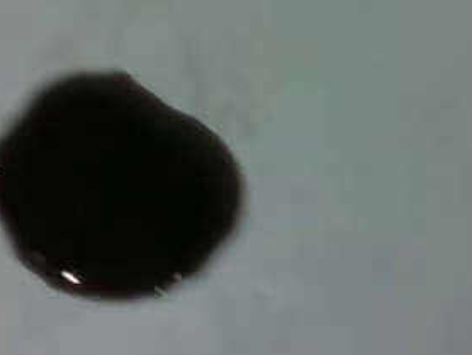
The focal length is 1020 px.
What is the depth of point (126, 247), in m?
0.199
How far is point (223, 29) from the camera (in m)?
0.207
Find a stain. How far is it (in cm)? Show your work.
Location: (114, 192)
Edge pixels: (17, 121), (205, 264)
Apparent span = √((205 − 17)² + (264 − 121)²) = 236 px
Actual span ≈ 4.7 cm
Depth = focal length × actual span ÷ apparent span = 1020 × 4.7 ÷ 236 = 20.3 cm
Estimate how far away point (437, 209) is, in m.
0.200
